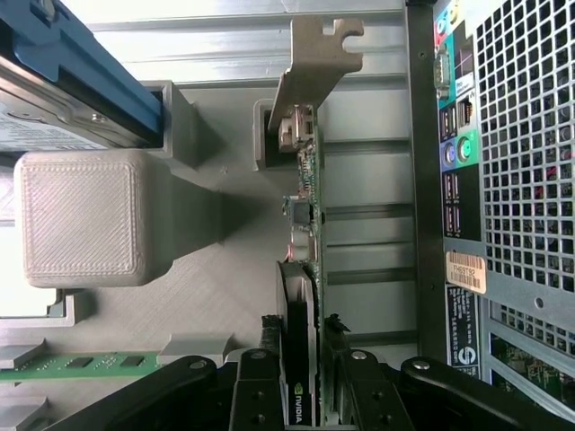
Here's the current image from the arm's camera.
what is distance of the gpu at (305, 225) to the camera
Looks like 14 cm.
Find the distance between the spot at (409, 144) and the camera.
It's 21 cm away.
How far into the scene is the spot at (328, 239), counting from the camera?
22 cm or so.
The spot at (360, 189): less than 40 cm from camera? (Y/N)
Y.
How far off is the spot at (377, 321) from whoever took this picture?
It's 22 cm away.
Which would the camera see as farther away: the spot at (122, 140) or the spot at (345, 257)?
The spot at (345, 257).
